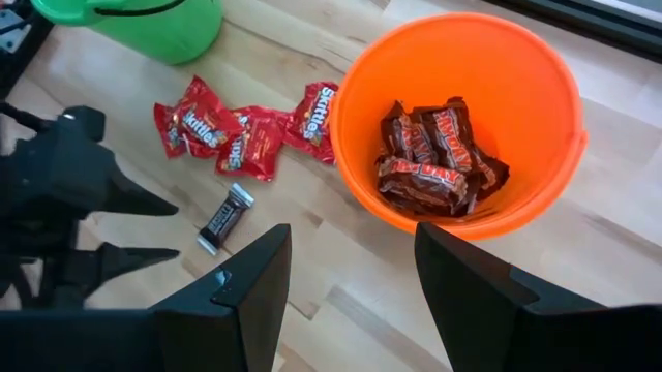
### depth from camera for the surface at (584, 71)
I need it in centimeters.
29.6

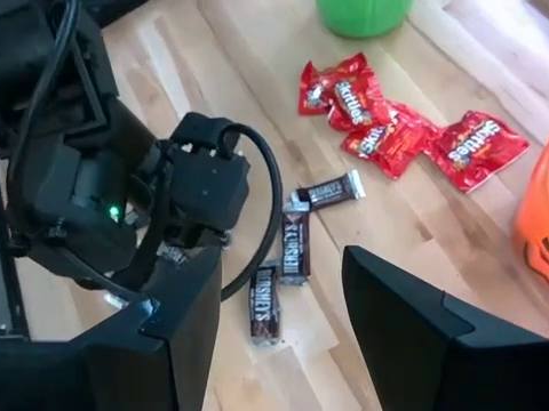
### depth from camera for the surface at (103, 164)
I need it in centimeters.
22.2

